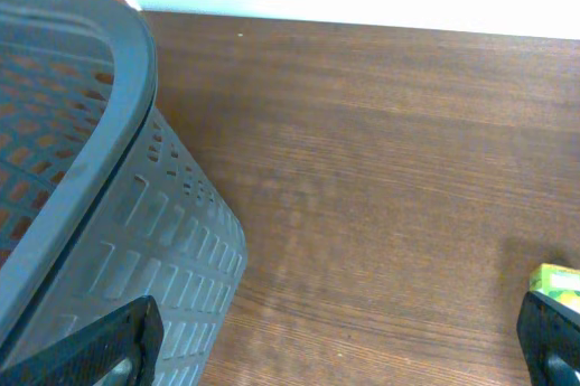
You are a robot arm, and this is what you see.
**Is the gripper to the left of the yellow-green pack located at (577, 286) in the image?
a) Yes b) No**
a) Yes

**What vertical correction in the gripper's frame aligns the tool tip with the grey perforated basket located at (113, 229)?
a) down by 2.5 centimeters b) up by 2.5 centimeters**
a) down by 2.5 centimeters

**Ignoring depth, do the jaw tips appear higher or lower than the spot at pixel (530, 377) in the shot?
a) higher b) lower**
a) higher

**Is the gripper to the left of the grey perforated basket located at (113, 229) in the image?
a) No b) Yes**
a) No

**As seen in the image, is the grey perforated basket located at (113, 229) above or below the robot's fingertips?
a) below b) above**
b) above

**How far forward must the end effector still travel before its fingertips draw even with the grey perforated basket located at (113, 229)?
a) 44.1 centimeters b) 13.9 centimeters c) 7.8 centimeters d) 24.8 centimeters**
c) 7.8 centimeters

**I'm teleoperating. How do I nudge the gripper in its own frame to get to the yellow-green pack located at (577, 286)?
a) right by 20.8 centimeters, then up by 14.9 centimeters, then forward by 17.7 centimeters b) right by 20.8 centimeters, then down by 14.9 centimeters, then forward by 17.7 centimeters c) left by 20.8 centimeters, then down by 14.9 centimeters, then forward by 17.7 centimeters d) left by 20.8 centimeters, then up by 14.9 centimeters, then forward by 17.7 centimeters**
b) right by 20.8 centimeters, then down by 14.9 centimeters, then forward by 17.7 centimeters

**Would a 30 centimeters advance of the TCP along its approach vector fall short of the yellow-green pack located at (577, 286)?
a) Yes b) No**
b) No

